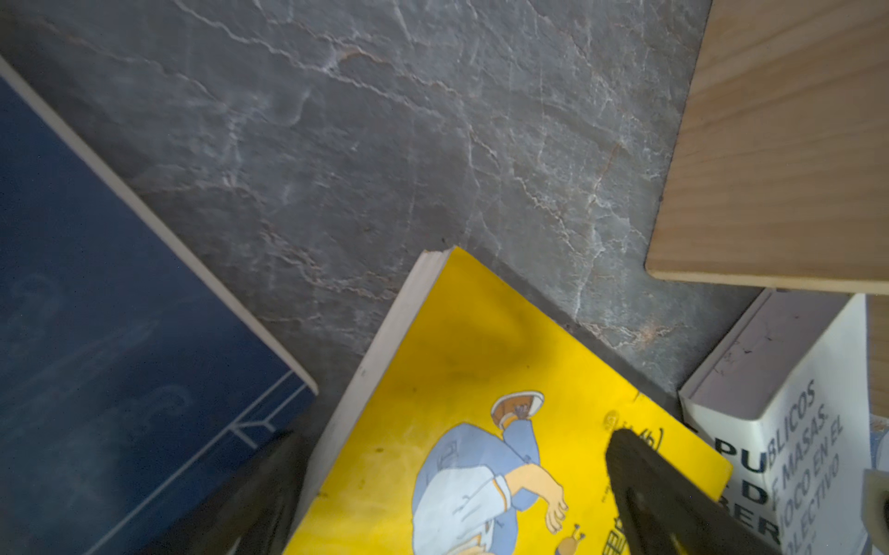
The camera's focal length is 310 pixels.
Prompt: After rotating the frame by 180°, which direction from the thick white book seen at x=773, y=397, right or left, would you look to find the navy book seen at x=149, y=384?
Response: Right.

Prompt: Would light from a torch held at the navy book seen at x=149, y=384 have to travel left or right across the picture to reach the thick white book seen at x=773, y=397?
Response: Right.

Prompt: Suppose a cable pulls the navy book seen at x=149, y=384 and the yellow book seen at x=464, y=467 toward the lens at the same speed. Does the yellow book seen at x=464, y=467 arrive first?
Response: No.

